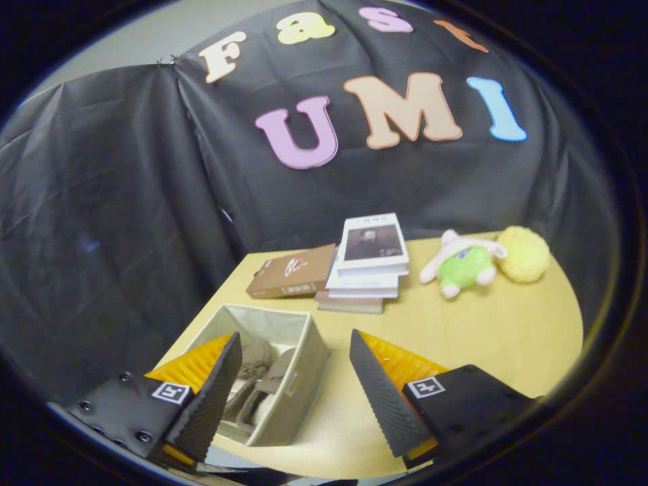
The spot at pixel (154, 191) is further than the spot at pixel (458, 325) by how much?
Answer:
It's 287 mm deeper.
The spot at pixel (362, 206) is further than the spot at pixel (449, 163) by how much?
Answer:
It's 215 mm deeper.
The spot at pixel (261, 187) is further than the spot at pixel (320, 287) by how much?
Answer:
It's 407 mm deeper.
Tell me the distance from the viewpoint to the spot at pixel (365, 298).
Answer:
I'd estimate 496 mm.
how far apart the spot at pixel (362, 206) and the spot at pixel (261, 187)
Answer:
Straight line: 459 mm.
